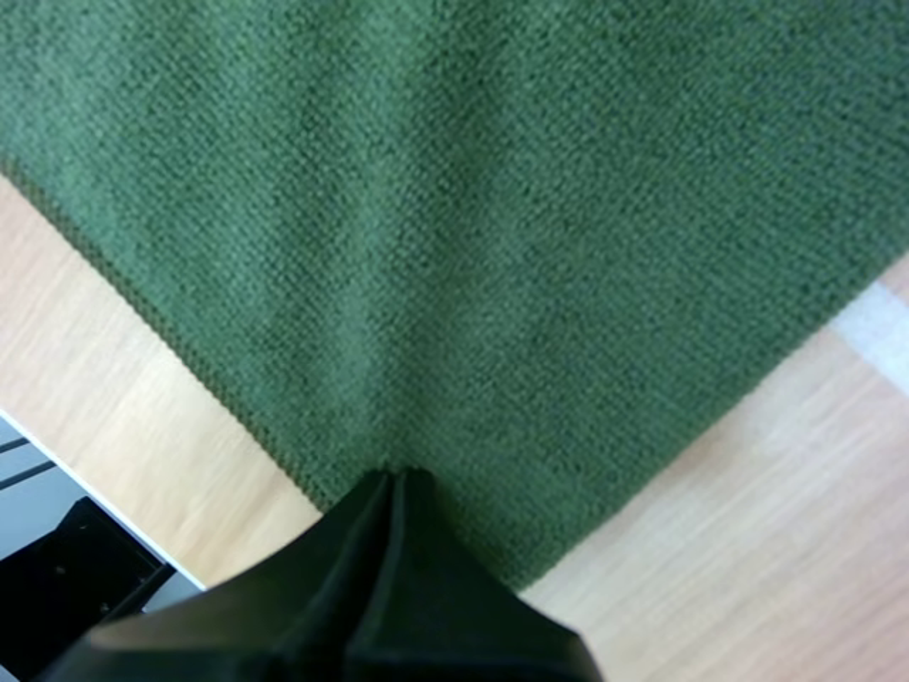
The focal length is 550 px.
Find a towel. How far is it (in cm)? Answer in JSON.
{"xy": [497, 212], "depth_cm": 10.0}
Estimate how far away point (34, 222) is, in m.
0.124
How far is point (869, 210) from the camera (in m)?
0.092
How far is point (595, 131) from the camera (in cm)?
9.6
